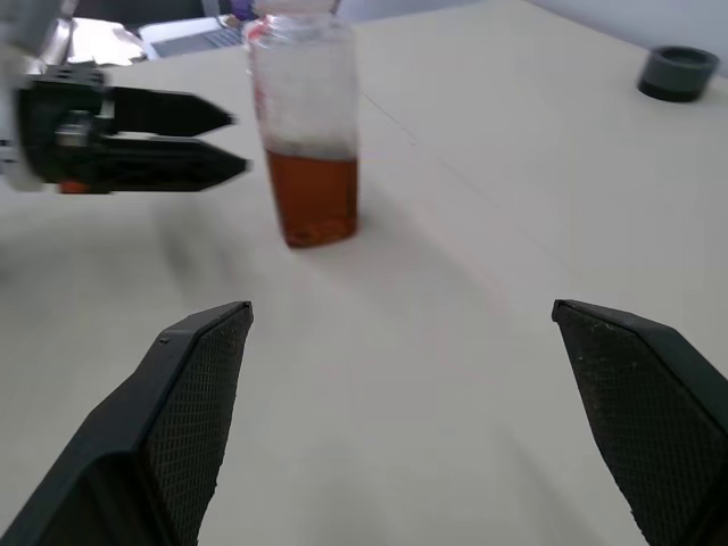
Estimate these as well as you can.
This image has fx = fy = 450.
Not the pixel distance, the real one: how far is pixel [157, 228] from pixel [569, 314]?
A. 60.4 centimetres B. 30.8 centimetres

B

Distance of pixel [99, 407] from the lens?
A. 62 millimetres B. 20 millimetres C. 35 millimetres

A

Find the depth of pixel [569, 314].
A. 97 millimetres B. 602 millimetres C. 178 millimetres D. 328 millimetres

A

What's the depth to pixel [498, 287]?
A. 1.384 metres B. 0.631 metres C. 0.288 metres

C

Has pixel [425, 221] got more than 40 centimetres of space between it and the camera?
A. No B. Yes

A

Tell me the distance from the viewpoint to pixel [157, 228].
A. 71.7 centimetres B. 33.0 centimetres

B

